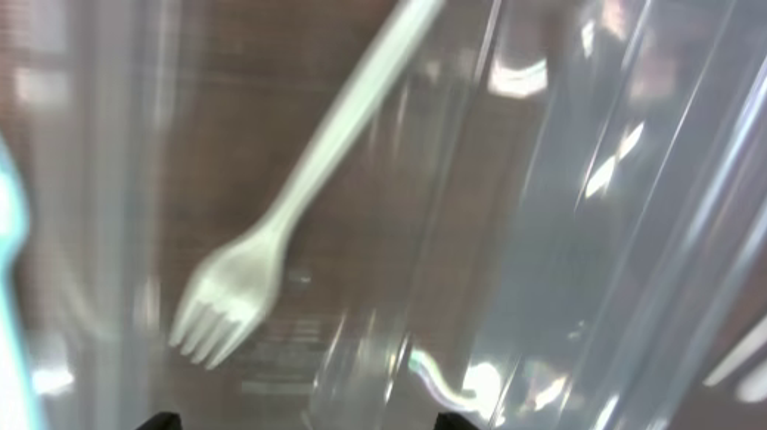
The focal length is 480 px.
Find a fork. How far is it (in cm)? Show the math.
Pixel: (229, 296)
Edge pixels: (183, 354), (408, 59)
Size in pixels = sqrt((408 - 183)^2 + (354 - 59)^2) = 371 px
True size: about 14.7 cm
Distance from the camera = focal length * true size / size in pixels = 480 * 14.7 / 371 = 19.0 cm
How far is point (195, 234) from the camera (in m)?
0.184
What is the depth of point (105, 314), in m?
0.191
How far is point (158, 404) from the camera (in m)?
0.212
